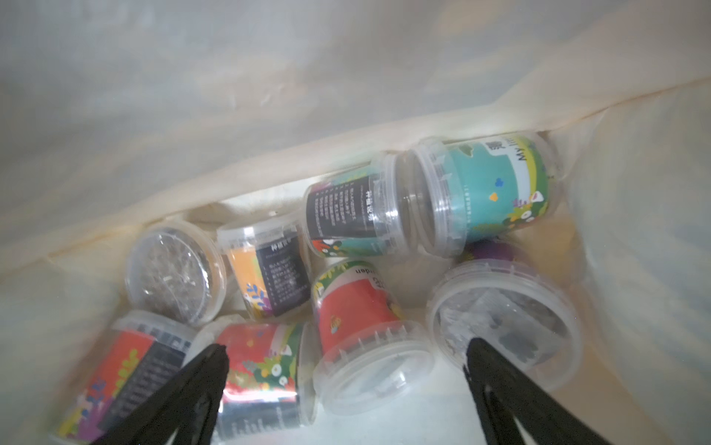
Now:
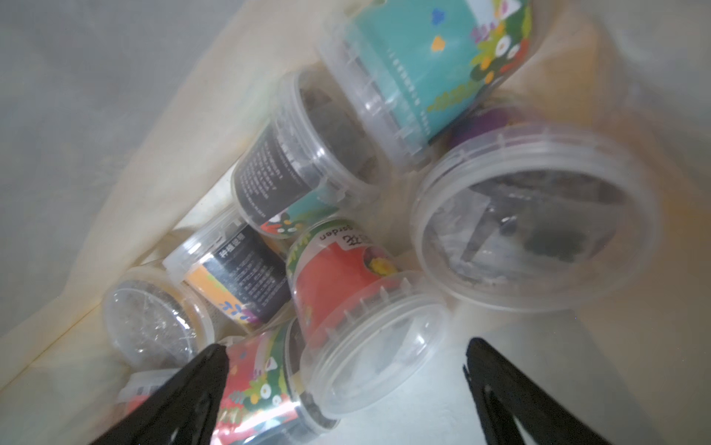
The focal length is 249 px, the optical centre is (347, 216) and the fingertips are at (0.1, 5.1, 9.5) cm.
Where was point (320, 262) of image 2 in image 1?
[352, 289]
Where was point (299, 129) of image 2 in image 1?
[387, 194]
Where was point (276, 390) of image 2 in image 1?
[285, 372]
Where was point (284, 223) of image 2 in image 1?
[333, 247]
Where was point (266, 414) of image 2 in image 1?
[269, 393]
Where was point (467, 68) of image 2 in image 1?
[503, 216]
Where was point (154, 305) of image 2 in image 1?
[189, 260]
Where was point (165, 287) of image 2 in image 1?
[205, 249]
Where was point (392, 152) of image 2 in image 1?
[440, 242]
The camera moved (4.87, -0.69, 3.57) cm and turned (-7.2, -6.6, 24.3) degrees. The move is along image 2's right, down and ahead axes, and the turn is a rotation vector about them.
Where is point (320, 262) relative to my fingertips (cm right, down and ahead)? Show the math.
Same point in image 1: (352, 289)
Lens distortion: small
Corrected for the turn = (352, 289) rotated by (7.2, 6.6, -24.3) degrees = (402, 243)
Parallax in x = 402 - 320 = 82 px
Pixels from centre = 402 - 347 = 55 px
Depth = (focal length · move right - pixels from centre · move ahead) / parallax = (249 · 4.87 - 55 · 3.57) / 82 = (1212.63 - 196.35) / 82 = 1016.28 / 82 = 12.4 cm
Right of the camera ≈ -1.4 cm
Down from the camera ≈ 2.1 cm
Offset = (right, down, depth) - fingertips = (-1.4, 2.1, 12.4) - (0.1, 5.1, 9.5) = (-1.5, -3.0, 2.9) cm
Between the fingers? no
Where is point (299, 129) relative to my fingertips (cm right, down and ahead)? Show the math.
Same point in image 1: (387, 194)
Lens distortion: small
Corrected for the turn = (387, 194) rotated by (7.2, 6.6, -24.3) degrees = (397, 140)
Parallax in x = 397 - 299 = 98 px
Pixels from centre = 397 - 347 = 50 px
Depth = (focal length · move right - pixels from centre · move ahead) / parallax = (249 · 4.87 - 50 · 3.57) / 98 = (1212.63 - 178.5) / 98 = 1034.13 / 98 = 10.6 cm
Right of the camera ≈ -2.0 cm
Down from the camera ≈ -3.4 cm
Offset = (right, down, depth) - fingertips = (-2.0, -3.4, 10.6) - (0.1, 5.1, 9.5) = (-2.1, -8.5, 1.1) cm
Between the fingers? no
